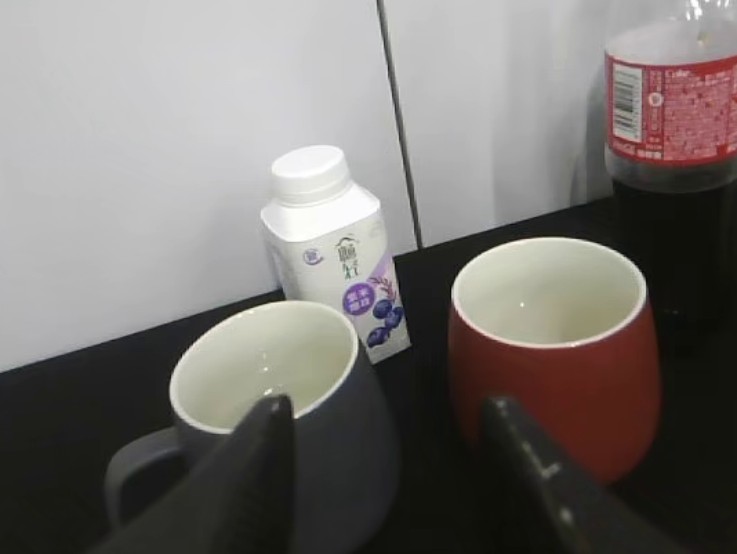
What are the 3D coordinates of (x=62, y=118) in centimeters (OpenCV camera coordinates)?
(-16.8, -8.7, 37.4)

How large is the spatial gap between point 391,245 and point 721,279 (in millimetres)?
207

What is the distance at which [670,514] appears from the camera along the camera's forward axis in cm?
27.1

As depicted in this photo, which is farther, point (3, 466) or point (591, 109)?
point (591, 109)

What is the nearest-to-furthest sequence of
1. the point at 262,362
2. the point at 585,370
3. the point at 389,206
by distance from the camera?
the point at 585,370, the point at 262,362, the point at 389,206

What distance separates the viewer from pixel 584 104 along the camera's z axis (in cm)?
45.1

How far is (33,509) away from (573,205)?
1.246 feet

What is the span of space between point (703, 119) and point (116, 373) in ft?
1.114

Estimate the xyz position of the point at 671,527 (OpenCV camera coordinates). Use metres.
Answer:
(0.117, 0.096, 0.266)

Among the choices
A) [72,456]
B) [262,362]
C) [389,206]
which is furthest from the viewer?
[389,206]

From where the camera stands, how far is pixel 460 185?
1.503 feet

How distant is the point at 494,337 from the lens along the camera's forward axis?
263 mm

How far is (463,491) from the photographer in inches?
11.73

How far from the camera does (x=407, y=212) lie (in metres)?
0.457

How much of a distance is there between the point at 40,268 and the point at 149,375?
3.64 inches

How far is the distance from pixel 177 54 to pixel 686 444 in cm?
32.0

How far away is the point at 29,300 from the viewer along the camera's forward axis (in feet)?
1.370

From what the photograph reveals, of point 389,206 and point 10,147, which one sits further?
point 389,206

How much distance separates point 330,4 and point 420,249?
0.566 feet

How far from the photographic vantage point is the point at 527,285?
31.5cm

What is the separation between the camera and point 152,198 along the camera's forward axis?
0.407m

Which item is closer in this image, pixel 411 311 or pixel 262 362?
pixel 262 362

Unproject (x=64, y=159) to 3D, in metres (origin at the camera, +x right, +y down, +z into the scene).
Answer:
(-0.172, -0.066, 0.384)
